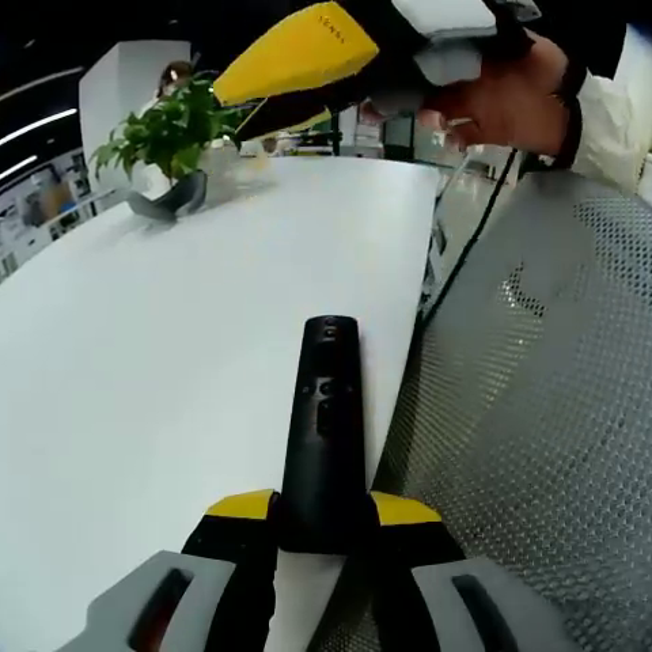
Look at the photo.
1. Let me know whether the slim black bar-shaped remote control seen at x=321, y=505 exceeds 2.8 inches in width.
No
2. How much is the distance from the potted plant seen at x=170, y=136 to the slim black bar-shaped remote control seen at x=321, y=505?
It's about 25.2 inches.
